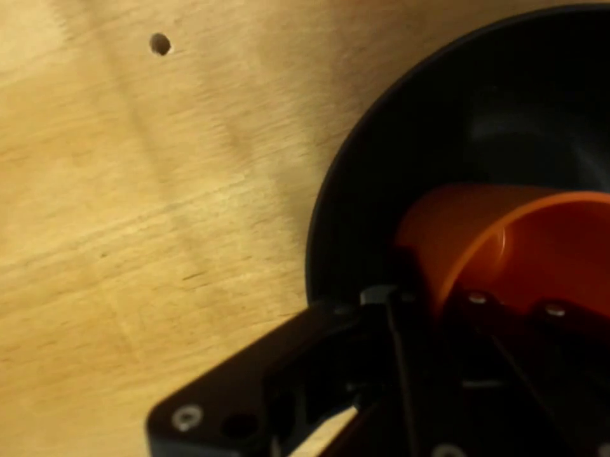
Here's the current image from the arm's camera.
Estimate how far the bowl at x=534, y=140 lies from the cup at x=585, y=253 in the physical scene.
Somewhere around 2 in.

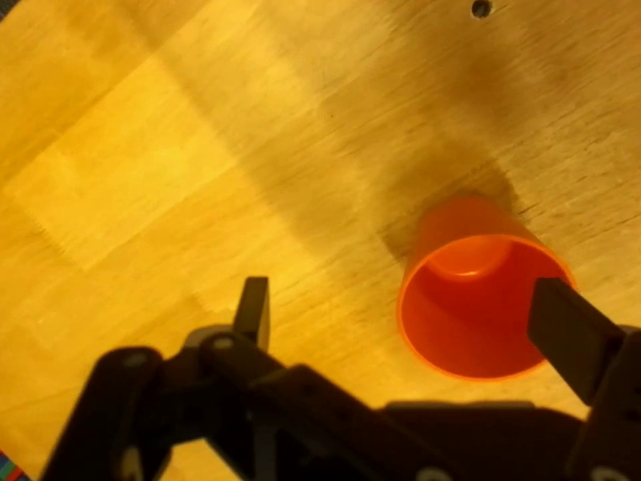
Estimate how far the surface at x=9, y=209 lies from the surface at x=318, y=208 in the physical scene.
Somewhere around 9 in.

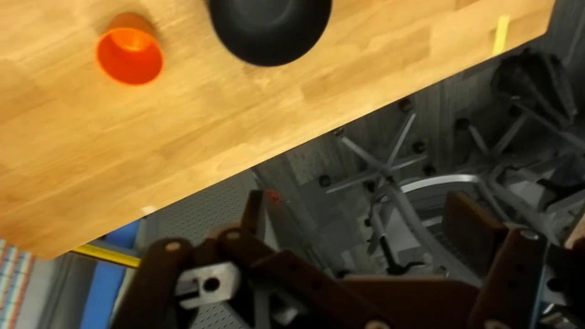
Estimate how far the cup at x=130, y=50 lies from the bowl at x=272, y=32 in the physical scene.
Somewhere around 8 in.

